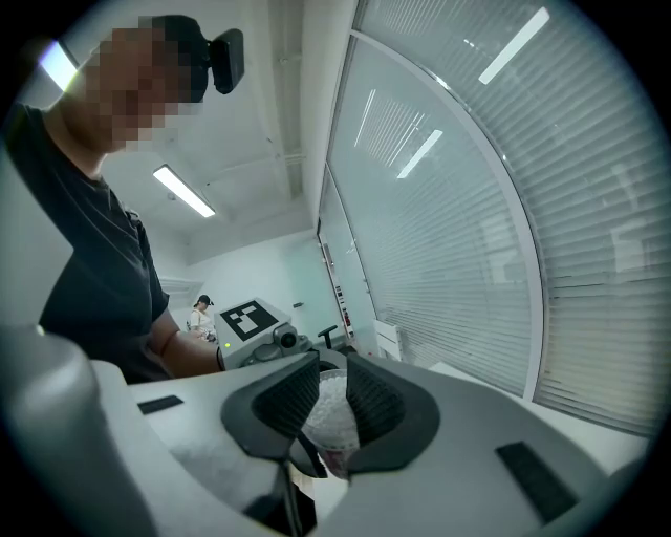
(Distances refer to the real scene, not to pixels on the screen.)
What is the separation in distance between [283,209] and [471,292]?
3.63m

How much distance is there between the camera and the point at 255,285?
117.82 inches

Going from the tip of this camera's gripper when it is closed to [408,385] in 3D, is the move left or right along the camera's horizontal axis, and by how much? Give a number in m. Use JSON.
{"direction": "right", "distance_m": 0.040}

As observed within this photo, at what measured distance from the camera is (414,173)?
494 mm

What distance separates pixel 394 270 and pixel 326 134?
4.086ft

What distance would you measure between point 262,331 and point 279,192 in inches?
146.31

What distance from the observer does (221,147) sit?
1617 mm

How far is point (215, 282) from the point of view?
2.88m

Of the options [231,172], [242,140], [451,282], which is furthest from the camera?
[231,172]

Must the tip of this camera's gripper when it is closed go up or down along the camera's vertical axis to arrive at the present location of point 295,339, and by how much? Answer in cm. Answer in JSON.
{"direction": "down", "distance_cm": 2.4}

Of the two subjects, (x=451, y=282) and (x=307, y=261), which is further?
(x=307, y=261)

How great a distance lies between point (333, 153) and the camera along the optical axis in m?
1.15

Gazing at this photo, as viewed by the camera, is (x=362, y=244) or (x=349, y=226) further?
(x=349, y=226)

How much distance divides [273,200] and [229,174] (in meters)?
1.23

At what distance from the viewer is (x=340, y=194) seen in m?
1.30

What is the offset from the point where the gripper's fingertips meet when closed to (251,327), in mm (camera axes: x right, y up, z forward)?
(-88, -10, 54)

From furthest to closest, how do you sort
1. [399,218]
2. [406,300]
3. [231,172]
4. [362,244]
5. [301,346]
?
[231,172]
[362,244]
[406,300]
[399,218]
[301,346]

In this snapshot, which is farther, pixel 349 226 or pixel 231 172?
pixel 231 172

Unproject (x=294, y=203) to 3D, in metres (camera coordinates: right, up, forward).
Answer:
(-0.944, 1.547, 3.374)

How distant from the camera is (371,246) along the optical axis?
1015 millimetres

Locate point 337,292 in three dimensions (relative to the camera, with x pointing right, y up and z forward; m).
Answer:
(0.028, -0.401, 3.130)

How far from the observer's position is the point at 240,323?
0.524 ft

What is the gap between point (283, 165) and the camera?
2.31 metres

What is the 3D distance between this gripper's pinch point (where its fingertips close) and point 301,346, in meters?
0.09

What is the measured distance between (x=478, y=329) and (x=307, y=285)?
114.77 inches

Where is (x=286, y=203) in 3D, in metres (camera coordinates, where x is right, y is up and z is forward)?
(-1.112, 1.548, 3.353)

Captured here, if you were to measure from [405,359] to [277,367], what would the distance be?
1.07 m
